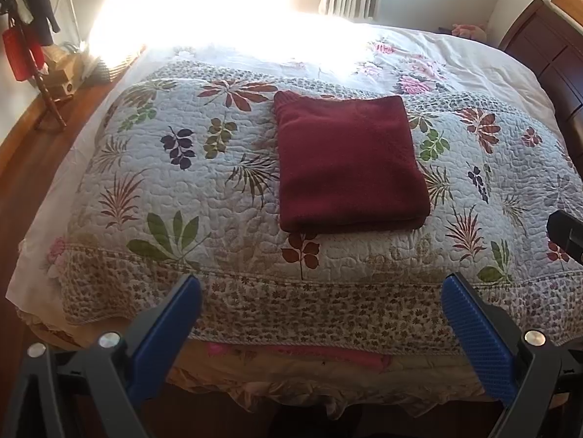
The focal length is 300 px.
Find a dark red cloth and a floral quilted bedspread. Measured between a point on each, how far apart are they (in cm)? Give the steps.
Dark red cloth: pixel (349, 173), depth: about 46.8 cm
Floral quilted bedspread: pixel (178, 193), depth: about 46.8 cm
Gap across the image: about 28.7 cm
Depth gap = 46.8 - 46.8 = 0.0 cm
Distance = sqrt(gap across the image^2 + depth gap^2) = sqrt(28.7^2 + 0.0^2) = 28.7 cm
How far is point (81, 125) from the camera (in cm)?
161.5
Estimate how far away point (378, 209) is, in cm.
45.1
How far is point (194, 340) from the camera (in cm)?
48.8
